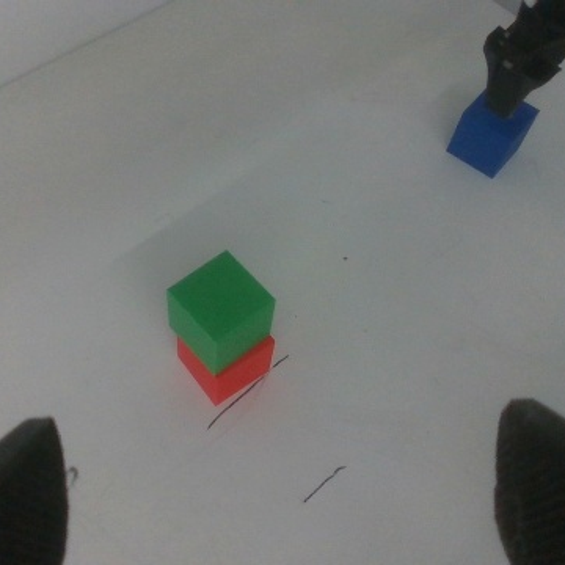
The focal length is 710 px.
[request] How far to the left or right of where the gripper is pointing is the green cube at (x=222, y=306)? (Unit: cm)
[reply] 2.8 centimetres left
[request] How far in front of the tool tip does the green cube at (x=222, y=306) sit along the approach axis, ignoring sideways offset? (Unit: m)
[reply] 0.291 metres
